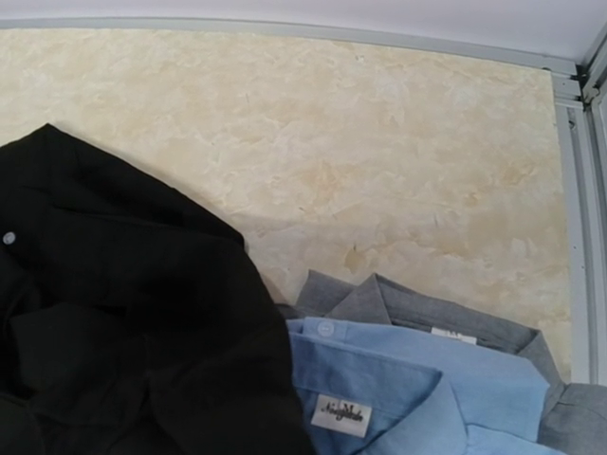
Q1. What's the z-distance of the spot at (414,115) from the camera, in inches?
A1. 17.2 inches

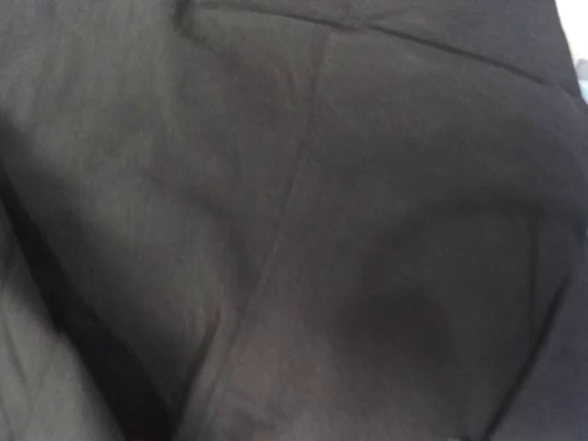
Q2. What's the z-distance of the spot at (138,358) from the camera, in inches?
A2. 7.4 inches

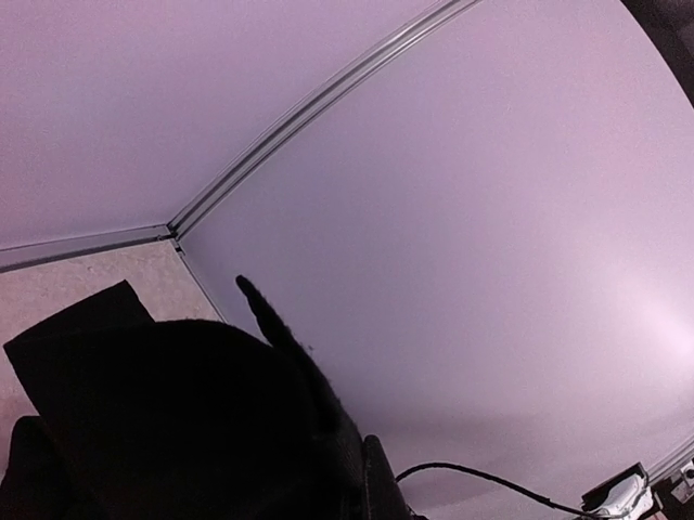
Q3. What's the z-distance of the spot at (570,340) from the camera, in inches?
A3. 22.9 inches

